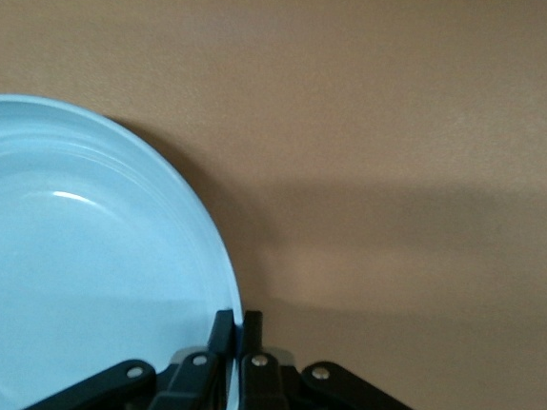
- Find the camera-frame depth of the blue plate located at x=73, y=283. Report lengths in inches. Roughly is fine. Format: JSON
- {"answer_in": 7}
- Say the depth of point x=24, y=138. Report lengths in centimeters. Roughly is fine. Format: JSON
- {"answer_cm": 15}
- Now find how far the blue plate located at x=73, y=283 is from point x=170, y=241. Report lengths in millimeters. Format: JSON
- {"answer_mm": 51}
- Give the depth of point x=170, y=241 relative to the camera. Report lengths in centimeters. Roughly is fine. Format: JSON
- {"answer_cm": 16}
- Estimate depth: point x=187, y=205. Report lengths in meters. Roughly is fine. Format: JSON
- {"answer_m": 0.15}
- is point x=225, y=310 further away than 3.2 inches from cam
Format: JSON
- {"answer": true}
